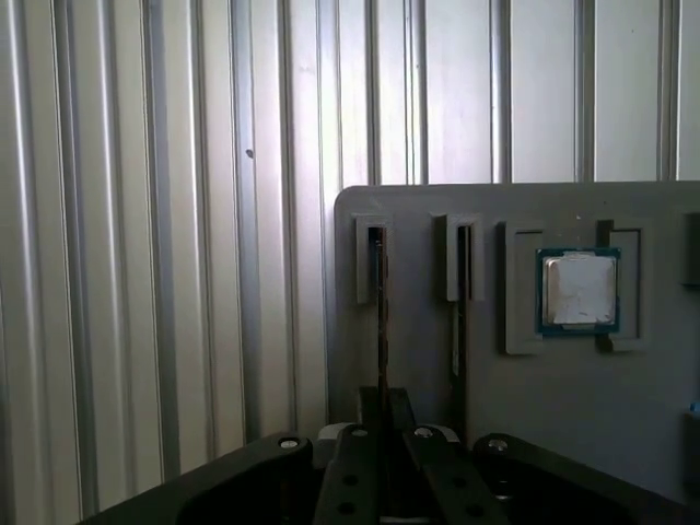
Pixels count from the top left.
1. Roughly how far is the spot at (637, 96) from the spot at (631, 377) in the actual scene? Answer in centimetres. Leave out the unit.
13.1
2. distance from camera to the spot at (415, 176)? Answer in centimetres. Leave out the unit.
19.9
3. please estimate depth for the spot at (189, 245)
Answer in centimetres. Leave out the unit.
19.9
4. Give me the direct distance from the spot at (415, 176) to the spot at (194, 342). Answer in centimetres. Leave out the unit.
12.8
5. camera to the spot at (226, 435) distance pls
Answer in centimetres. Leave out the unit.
20.4
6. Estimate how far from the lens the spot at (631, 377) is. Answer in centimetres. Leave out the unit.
19.8
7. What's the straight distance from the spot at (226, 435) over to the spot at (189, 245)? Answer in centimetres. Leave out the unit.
9.1
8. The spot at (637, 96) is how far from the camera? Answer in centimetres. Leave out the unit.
19.9
